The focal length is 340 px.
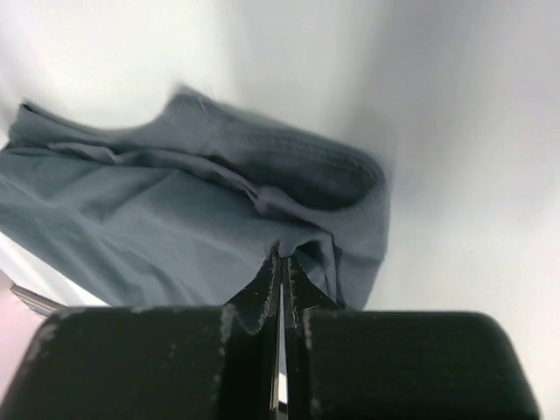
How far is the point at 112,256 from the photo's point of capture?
27.7 centimetres

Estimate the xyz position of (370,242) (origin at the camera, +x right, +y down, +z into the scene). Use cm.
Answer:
(4.6, 1.8, 17.8)

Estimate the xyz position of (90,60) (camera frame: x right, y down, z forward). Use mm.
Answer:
(-113, -87, 199)

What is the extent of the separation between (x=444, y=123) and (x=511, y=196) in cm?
4.6

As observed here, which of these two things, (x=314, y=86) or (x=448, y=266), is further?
(x=448, y=266)

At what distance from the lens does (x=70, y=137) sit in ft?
0.772

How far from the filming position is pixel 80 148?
231 millimetres

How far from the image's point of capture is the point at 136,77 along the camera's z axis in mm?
192

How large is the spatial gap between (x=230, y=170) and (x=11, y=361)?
908 mm

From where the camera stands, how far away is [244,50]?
0.156 m

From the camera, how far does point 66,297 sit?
0.513 metres

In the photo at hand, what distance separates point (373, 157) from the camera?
6.47 inches

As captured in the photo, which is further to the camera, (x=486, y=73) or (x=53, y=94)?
(x=53, y=94)

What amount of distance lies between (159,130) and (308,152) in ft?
0.291

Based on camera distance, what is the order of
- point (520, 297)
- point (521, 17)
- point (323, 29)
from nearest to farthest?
point (521, 17)
point (323, 29)
point (520, 297)

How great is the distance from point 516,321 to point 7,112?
399mm

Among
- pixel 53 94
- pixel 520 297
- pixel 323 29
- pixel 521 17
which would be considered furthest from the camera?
pixel 53 94

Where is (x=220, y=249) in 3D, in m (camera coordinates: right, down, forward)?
(-0.036, 0.024, 0.198)

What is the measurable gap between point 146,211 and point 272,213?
0.084 metres

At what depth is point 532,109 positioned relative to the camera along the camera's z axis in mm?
123

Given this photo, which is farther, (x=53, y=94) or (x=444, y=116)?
(x=53, y=94)

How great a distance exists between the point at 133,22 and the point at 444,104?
15.3 centimetres

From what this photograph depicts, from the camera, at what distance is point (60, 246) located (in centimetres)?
28.5
